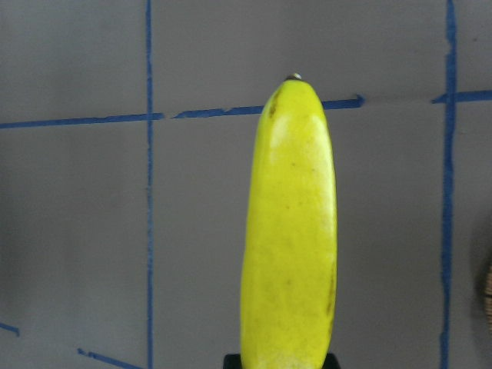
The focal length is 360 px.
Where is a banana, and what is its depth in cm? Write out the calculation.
Pixel: (289, 264)
Edges: (247, 220), (336, 224)
Size in pixels = sqrt((336 - 247)^2 + (224 - 220)^2) = 89 px
Real size ≈ 3.3 cm
Distance from the camera = focal length * real size / size in pixels = 360 * 3.3 / 89 = 13.3 cm
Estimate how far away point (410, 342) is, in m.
0.393
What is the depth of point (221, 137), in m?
0.487
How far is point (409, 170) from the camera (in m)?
0.389
